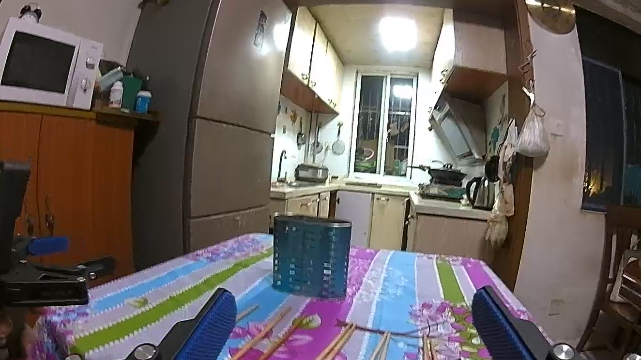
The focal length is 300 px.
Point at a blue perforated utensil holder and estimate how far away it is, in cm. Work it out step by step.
Position in the image: (311, 247)
Endpoints: (273, 253), (348, 260)
Span in the image = √((348 − 273)² + (260 − 253)²) = 75 px
Physical span ≈ 14.0 cm
Depth = focal length × physical span / span in the image = 300 × 14.0 / 75 = 56.0 cm
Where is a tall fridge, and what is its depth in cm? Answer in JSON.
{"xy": [212, 49], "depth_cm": 88.2}
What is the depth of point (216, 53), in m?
0.906
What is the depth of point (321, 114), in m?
3.671
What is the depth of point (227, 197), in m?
1.119
